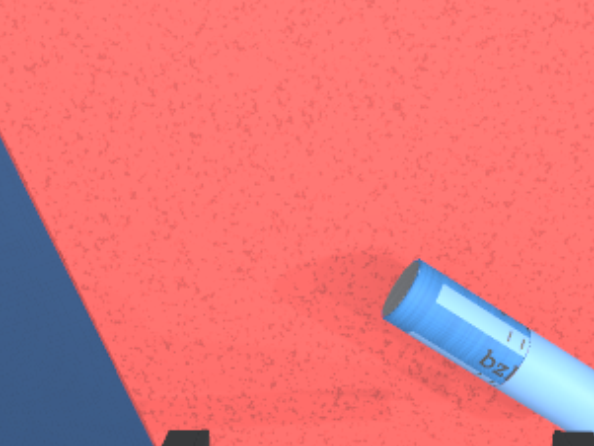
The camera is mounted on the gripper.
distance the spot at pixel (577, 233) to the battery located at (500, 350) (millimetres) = 38
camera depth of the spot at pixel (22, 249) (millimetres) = 1054
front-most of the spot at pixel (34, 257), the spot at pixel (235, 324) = spot at pixel (235, 324)
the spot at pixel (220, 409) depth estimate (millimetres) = 196
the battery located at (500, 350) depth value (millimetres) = 164
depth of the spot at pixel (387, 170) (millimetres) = 174
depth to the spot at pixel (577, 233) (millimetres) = 172
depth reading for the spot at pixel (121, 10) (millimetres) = 171
